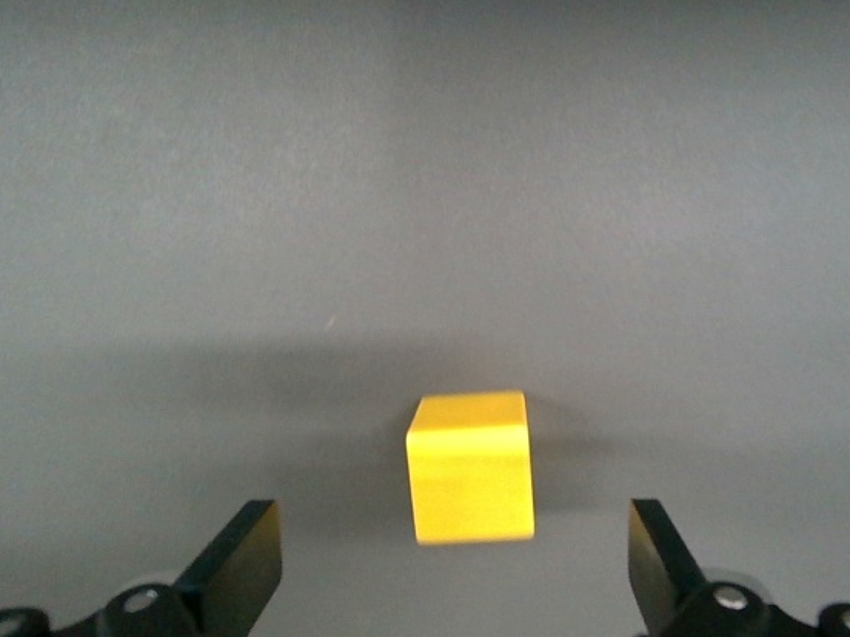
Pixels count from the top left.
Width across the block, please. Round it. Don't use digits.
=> Five centimetres
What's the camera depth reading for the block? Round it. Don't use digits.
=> Twenty-four centimetres
